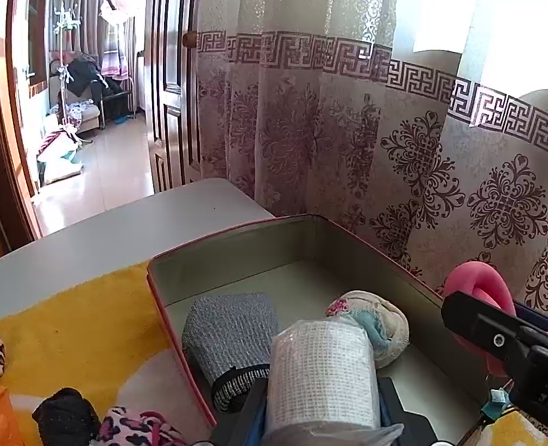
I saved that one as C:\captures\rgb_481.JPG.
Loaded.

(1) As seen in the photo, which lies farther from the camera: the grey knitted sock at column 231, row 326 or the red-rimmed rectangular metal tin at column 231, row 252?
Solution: the red-rimmed rectangular metal tin
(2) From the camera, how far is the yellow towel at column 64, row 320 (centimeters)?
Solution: 28.7 cm
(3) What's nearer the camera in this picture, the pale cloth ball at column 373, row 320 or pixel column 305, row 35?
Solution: the pale cloth ball at column 373, row 320
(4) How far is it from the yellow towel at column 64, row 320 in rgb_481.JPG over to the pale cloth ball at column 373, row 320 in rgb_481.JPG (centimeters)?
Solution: 29.9 cm
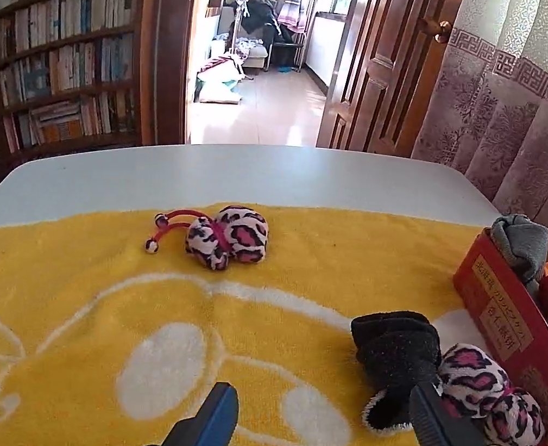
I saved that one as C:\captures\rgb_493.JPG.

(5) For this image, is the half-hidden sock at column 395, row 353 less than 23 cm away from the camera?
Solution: yes
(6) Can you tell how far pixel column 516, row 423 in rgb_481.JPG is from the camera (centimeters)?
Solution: 16.9 cm
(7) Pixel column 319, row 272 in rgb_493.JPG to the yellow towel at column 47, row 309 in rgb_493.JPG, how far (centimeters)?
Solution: 23.0 cm
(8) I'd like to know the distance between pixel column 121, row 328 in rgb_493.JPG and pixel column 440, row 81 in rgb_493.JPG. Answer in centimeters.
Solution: 76.4 cm
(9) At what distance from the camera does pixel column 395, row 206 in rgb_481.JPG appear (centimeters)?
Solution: 56.7 cm
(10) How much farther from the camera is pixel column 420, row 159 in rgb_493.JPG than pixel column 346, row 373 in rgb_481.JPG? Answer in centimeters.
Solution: 66.6 cm
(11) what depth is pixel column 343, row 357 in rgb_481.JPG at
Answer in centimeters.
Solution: 9.4 cm
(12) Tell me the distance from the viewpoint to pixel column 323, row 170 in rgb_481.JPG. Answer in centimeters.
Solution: 44.4 cm
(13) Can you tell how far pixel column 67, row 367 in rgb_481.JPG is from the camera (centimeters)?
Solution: 23.6 cm
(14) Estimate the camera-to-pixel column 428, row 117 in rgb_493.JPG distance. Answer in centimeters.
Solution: 71.2 cm
